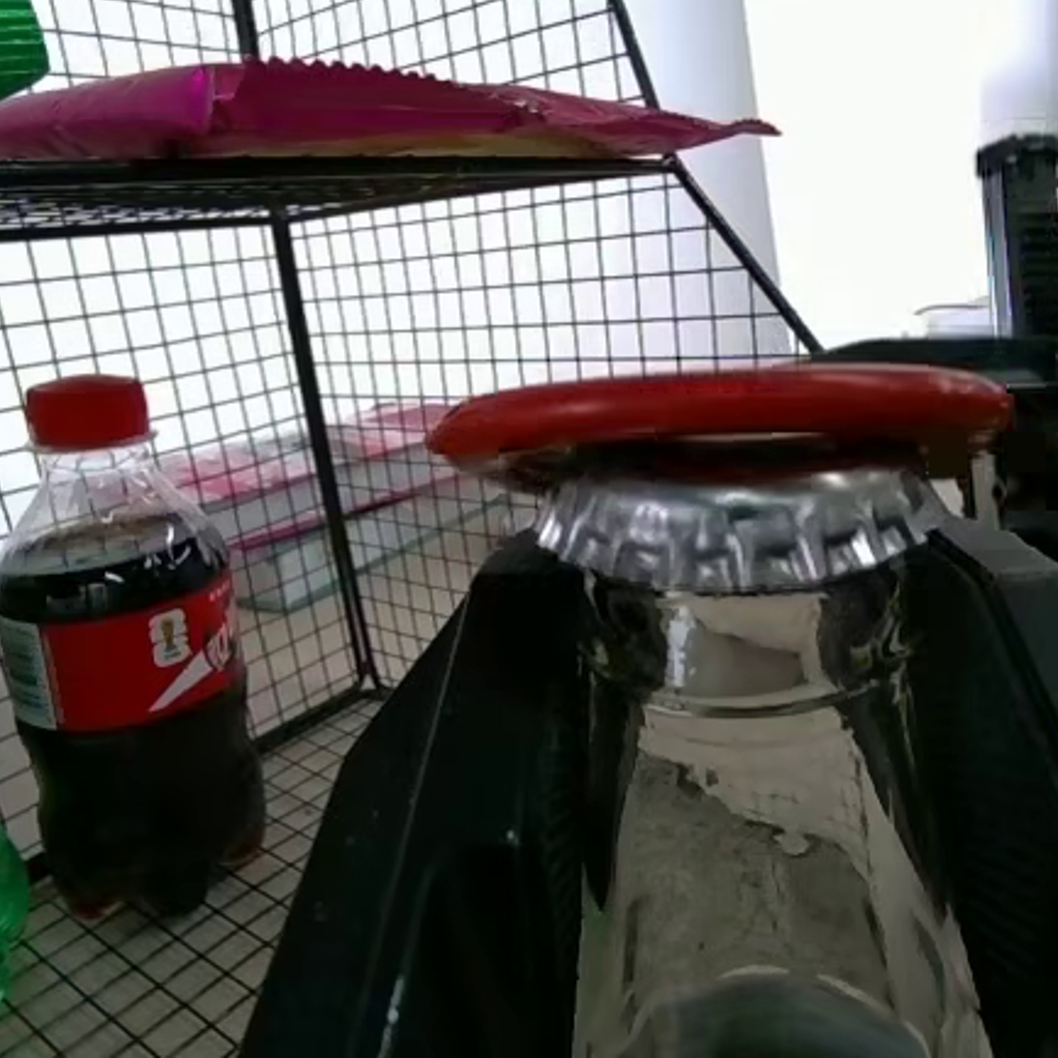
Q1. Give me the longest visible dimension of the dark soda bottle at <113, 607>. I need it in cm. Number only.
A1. 16.1

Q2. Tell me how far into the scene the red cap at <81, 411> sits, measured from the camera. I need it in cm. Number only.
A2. 25.4

